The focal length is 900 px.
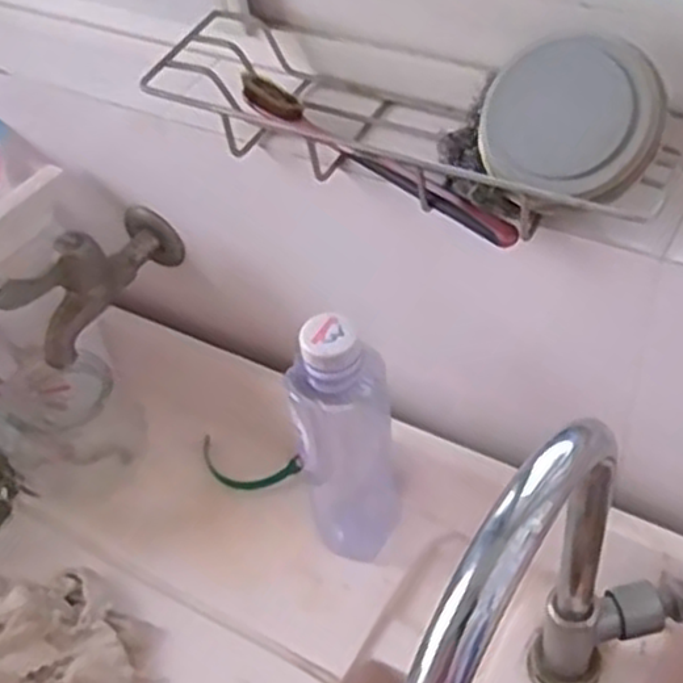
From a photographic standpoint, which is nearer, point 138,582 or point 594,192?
point 594,192

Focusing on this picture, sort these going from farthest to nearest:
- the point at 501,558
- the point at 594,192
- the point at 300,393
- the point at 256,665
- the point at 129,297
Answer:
the point at 129,297 > the point at 256,665 > the point at 300,393 > the point at 594,192 > the point at 501,558

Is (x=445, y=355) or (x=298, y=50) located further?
(x=445, y=355)

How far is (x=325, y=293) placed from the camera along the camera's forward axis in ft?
2.158

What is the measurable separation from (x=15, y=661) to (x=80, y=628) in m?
0.041

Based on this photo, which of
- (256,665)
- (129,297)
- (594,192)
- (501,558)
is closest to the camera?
(501,558)

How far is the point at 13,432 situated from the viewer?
0.626 meters

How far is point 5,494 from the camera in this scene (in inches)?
25.63

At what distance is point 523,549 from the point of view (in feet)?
0.865

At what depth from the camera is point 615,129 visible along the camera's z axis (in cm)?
38.7

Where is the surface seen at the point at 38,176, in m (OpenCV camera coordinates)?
(-0.201, -0.109, 0.610)

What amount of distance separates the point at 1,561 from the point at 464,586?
45.4 centimetres

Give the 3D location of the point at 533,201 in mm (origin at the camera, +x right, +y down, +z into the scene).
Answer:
(87, -63, 407)

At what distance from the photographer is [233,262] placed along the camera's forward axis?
0.655 m

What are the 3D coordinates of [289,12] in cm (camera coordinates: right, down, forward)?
(-3.0, -19.4, 53.6)

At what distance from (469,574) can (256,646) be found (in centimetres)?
34.1

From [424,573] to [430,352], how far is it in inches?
6.21

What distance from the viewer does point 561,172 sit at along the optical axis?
1.308 ft

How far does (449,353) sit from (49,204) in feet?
0.965

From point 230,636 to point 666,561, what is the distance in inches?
10.63

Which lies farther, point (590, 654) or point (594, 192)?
point (590, 654)

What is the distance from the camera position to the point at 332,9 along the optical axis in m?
0.519

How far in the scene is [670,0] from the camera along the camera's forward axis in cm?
41.7
